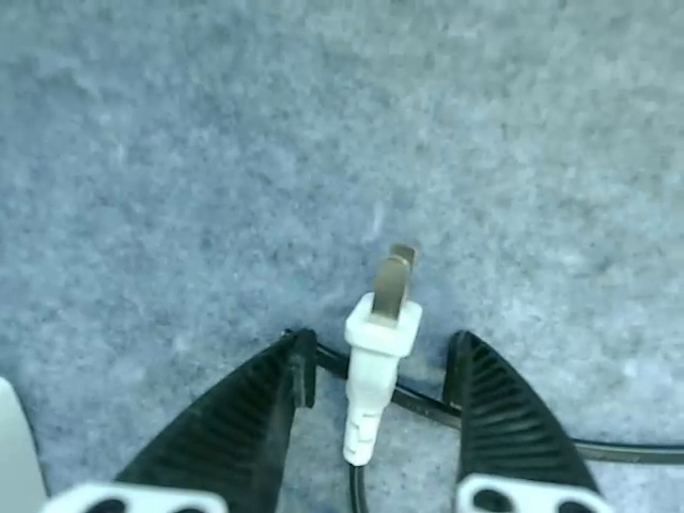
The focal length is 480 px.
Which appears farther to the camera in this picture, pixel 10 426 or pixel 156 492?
pixel 10 426

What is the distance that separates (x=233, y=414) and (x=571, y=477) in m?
0.06

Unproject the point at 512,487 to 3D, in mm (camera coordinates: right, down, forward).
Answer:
(25, 36, 76)

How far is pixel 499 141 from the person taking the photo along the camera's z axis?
11.0 cm

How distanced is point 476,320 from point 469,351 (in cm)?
1.1

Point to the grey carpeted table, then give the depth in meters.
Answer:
(161, 128), 0.110 meters

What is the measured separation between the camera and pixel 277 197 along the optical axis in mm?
114

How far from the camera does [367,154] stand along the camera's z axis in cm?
11.1

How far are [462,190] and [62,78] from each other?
94 mm

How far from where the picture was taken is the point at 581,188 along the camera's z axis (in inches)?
4.40

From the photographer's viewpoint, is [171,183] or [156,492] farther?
[171,183]

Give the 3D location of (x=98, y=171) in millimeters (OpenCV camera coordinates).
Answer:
(-59, -20, 113)

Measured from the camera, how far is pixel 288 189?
0.11 metres

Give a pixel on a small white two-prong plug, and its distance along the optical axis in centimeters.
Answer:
[382,337], 10.1 centimeters

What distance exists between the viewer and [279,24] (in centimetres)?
10.5

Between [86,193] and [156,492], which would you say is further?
[86,193]

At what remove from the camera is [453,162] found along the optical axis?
0.364 feet

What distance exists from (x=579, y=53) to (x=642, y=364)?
7.6cm

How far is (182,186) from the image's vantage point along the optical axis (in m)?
0.11
